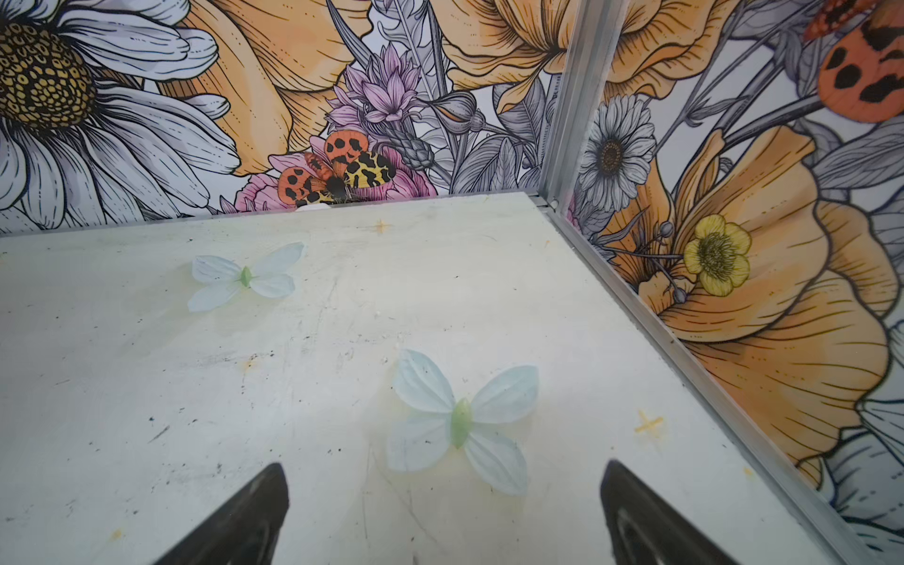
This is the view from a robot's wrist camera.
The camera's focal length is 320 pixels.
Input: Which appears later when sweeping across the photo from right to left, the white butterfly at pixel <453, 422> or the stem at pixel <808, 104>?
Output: The white butterfly.
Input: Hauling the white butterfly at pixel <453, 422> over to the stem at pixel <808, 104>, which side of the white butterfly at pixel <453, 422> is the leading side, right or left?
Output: Right.
